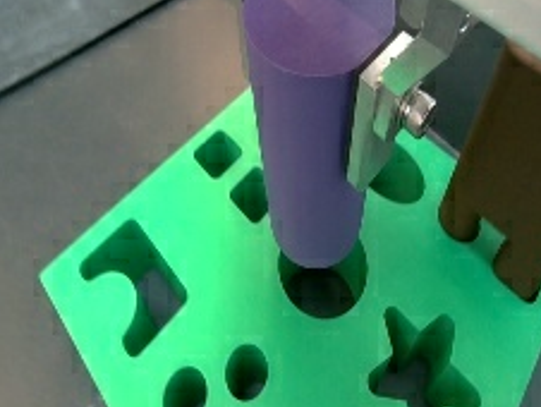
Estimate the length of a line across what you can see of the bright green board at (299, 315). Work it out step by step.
Actual size ≈ 26.5 cm
Edges: (65, 254), (530, 376)
Size in pixels = sqrt((530 - 65)^2 + (376 - 254)^2) = 481 px
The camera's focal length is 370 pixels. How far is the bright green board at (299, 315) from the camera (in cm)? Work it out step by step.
Depth = focal length * actual size / size in pixels = 370 * 26.5 / 481 = 20.4 cm
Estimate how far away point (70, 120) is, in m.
0.34
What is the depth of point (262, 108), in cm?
13.1
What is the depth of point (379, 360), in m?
0.20
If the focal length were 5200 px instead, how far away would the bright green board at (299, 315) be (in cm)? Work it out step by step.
Depth = focal length * actual size / size in pixels = 5200 * 26.5 / 481 = 286.5 cm
